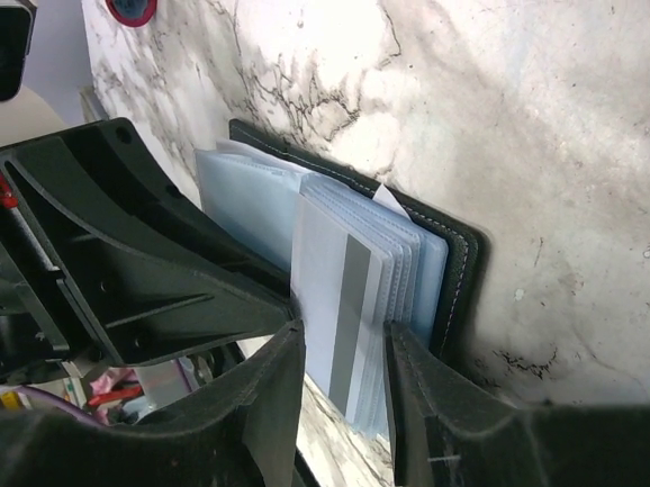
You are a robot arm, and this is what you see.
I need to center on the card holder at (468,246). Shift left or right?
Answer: The card holder at (468,246) lies to the gripper's right.
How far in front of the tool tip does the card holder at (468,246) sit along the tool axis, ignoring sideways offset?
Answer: For the fingertips to be even with the card holder at (468,246), the arm must advance 8 millimetres.
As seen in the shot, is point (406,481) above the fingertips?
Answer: No.
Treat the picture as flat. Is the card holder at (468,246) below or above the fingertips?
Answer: In the picture, the card holder at (468,246) is above the fingertips.
